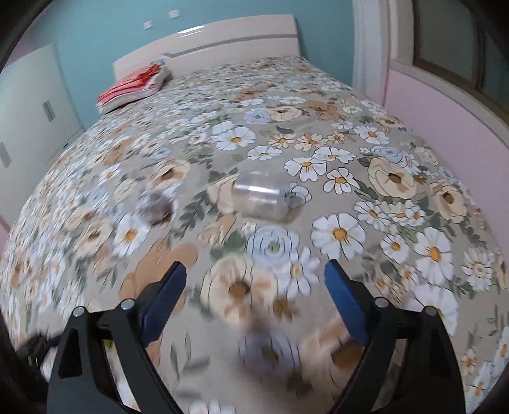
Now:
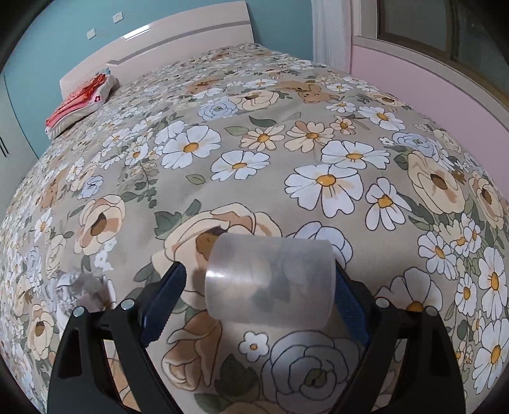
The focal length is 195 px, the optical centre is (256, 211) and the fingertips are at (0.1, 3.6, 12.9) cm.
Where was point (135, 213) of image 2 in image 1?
[196, 170]
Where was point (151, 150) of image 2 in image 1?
[208, 137]
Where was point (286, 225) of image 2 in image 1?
[277, 181]
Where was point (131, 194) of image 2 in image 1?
[194, 160]
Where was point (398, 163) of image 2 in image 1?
[360, 162]
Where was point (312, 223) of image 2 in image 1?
[292, 182]
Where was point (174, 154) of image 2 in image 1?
[224, 142]
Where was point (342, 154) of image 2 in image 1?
[326, 154]
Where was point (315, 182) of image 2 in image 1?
[299, 164]
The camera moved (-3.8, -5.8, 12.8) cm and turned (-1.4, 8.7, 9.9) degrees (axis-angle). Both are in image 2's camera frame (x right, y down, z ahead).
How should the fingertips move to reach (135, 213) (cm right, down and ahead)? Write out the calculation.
Match in image 1: (196, 170)
Lens distortion: too large to triangulate
Estimated depth ≈ 17.0 cm
Right of the camera ≈ -12.3 cm
Down from the camera ≈ 0.2 cm
From the fingertips = (right, down, depth) - fingertips = (-12.3, 0.2, 17.0) - (0.1, 3.6, 12.9) = (-12.4, -3.4, 4.1) cm
Between the fingers? no
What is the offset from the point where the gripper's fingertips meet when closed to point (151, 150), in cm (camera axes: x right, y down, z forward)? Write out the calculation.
Match in image 1: (208, 137)
Lens distortion: too large to triangulate
Estimated depth ≈ 24.5 cm
Right of the camera ≈ -15.4 cm
Down from the camera ≈ -9.0 cm
From the fingertips = (right, down, depth) - fingertips = (-15.4, -9.0, 24.5) - (0.1, 3.6, 12.9) = (-15.5, -12.6, 11.6) cm
Between the fingers? no
